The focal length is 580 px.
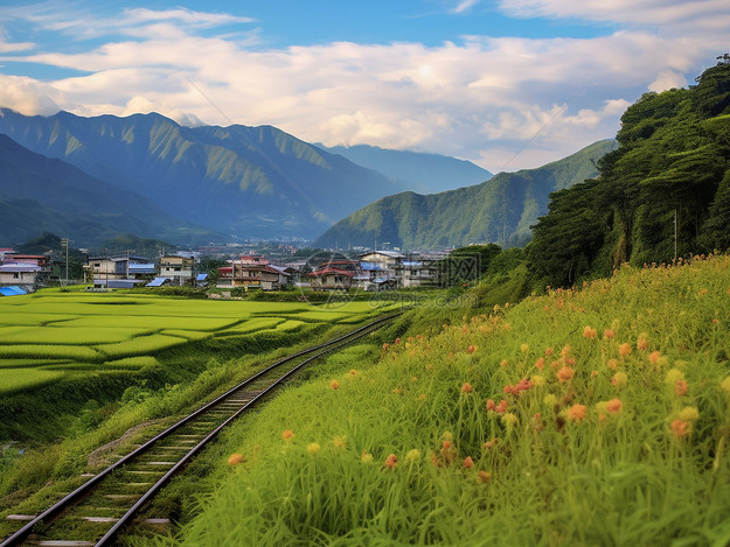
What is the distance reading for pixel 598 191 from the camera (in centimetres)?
3700

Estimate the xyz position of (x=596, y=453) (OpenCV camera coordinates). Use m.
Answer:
(1.21, 0.94, 2.94)

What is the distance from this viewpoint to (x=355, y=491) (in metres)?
3.71

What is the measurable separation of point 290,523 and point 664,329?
3617mm

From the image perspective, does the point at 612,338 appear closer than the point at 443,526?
No

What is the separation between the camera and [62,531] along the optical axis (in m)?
6.76

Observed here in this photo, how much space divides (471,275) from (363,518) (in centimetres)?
5541

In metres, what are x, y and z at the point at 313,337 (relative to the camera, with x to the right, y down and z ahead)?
(-2.80, 3.55, 31.73)

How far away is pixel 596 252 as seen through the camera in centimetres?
3784

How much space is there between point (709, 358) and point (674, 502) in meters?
2.29

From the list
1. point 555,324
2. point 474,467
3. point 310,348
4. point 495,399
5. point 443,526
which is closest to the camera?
point 443,526

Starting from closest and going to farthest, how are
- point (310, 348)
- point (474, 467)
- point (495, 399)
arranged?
point (474, 467)
point (495, 399)
point (310, 348)

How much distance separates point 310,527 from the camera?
3.55 metres

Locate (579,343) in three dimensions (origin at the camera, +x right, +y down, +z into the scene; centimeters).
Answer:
(202, 66, 532)

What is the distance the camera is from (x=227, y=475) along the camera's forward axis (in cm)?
662

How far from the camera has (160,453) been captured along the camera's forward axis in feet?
31.8

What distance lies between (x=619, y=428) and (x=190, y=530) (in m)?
3.18

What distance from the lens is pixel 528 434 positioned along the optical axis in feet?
11.5

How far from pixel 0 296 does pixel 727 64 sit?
69137mm

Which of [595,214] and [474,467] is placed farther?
[595,214]

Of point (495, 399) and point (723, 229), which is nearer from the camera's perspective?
point (495, 399)

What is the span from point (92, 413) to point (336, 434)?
15.3 meters

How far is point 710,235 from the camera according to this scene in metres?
26.3
